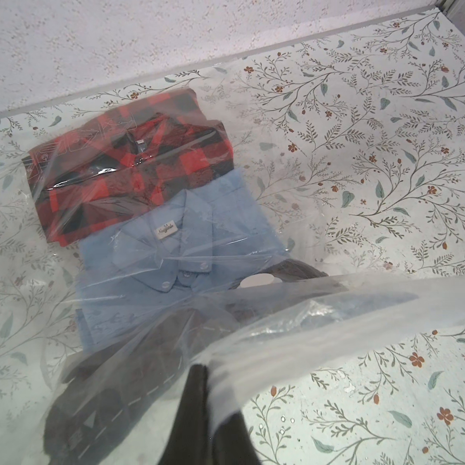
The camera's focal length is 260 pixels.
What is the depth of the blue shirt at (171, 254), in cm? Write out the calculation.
Actual span ≈ 29.3 cm
Edges: (80, 298), (262, 212)
Apparent span = √((262 − 80)² + (298 − 212)²) = 201 px
Distance from the camera = focal length × actual span / apparent span = 260 × 29.3 / 201 = 37.9 cm
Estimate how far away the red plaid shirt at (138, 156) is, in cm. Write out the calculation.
Actual span ≈ 33.4 cm
Edges: (35, 199), (220, 122)
Apparent span = √((220 − 35)² + (199 − 122)²) = 200 px
Distance from the camera = focal length × actual span / apparent span = 260 × 33.4 / 200 = 43.4 cm
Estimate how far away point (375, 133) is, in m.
0.469
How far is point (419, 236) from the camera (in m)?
0.405
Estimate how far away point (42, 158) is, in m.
0.449
